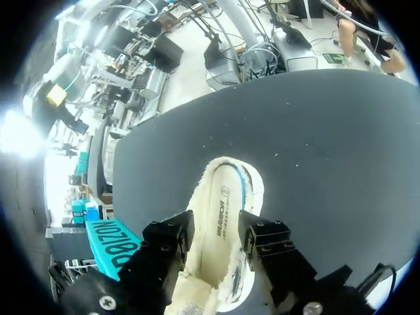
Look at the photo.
How much more distant from the viewpoint is the spot at (268, 81) than the insole at (224, 217) (centimeters)?
Answer:
4.4
The spot at (217, 162) is how far from the camera (centimeters)?
Answer:
16.2
Camera-to-spot at (327, 171) range (centimeters)?
Answer:
13.4
What is the distance between the camera and the spot at (279, 81) (centimeters)?
Answer:
17.8
Calculate the distance from the spot at (100, 132) to the insole at (224, 217). (Unit: centimeters)
Answer:
131.2
Which one is deeper in the image, the spot at (100, 132) or the spot at (159, 206)?
Answer:
spot at (100, 132)
Distance from the spot at (217, 162) to the spot at (268, 81) (centimeters)?
Answer:
15.9
